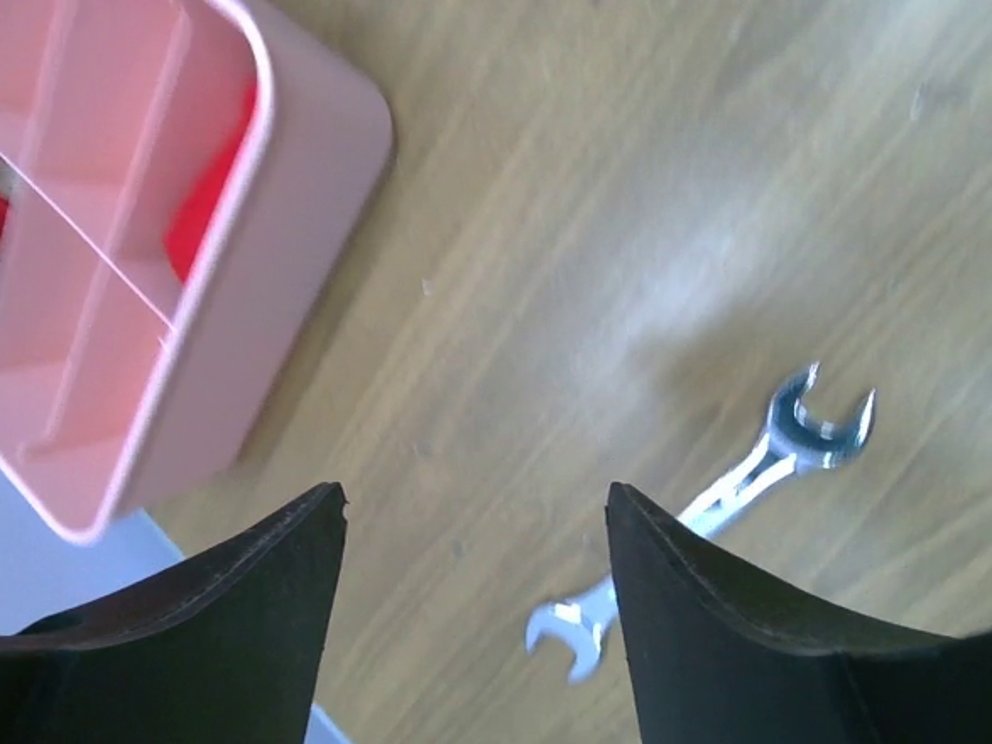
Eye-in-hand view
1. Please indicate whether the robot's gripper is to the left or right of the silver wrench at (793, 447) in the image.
left
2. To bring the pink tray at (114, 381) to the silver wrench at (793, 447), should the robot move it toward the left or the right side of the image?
right
